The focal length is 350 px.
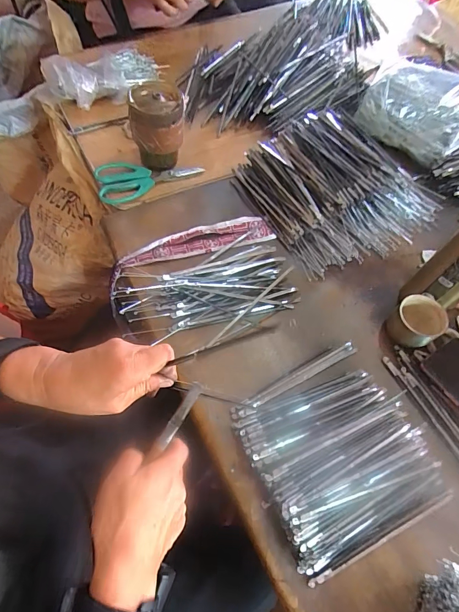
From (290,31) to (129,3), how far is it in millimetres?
403

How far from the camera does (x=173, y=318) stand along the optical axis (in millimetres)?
482

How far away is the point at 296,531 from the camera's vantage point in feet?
1.13

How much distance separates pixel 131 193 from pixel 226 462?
461 mm

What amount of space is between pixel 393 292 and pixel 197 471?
1.962ft

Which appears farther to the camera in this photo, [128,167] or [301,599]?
[128,167]

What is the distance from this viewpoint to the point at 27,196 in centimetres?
104.2

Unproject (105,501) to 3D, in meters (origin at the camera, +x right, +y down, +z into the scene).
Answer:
(-0.099, 0.156, 0.256)

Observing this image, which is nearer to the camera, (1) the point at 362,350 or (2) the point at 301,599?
(2) the point at 301,599

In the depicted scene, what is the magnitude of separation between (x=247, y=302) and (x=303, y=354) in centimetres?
10.7

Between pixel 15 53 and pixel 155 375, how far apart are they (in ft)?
3.62

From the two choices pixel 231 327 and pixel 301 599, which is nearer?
pixel 301 599

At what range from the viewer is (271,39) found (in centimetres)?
79.1

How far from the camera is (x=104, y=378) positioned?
28.2 cm

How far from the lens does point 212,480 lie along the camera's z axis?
0.84 m

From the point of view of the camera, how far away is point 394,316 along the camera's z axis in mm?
524

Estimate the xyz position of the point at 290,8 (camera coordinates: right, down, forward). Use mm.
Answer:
(138, -705, 968)

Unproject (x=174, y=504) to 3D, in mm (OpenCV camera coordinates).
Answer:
(-48, 170, 278)

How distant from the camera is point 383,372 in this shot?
493 millimetres

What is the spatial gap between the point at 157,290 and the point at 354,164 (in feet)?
1.19

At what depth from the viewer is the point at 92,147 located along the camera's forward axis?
2.228ft

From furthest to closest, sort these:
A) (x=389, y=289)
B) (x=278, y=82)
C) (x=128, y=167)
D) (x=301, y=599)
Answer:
(x=278, y=82), (x=128, y=167), (x=389, y=289), (x=301, y=599)

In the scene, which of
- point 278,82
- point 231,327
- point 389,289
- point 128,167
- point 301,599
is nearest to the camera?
point 301,599
